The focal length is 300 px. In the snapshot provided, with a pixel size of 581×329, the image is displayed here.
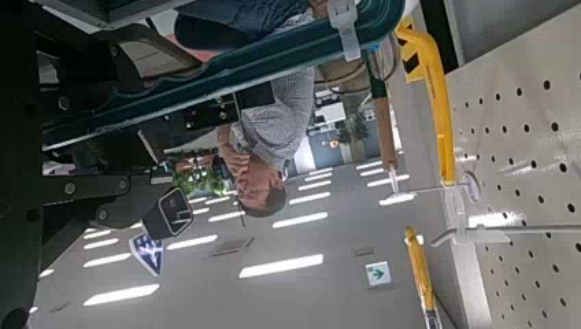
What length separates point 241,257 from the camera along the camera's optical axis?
4.52 meters

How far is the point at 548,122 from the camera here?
0.21 meters

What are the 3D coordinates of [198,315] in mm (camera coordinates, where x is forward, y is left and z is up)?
(3483, 1111, -1747)

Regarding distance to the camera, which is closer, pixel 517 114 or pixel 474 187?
pixel 517 114

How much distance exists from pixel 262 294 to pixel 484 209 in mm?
3578

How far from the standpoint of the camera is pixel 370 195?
206.74 inches

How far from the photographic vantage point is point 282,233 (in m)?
4.90

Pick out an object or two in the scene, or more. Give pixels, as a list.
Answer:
- person [261, 137]

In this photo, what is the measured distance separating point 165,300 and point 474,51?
453.6cm

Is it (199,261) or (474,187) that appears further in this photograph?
(199,261)

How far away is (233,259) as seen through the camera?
4.52m

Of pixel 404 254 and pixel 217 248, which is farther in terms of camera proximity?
pixel 217 248

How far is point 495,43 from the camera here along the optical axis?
0.967 feet

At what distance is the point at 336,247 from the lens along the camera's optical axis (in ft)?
13.20

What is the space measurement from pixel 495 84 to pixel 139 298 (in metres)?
5.01

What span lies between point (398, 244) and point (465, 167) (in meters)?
3.59

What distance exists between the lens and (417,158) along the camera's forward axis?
230.0 cm

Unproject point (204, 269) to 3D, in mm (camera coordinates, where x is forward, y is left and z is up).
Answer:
(4450, 1312, -1524)
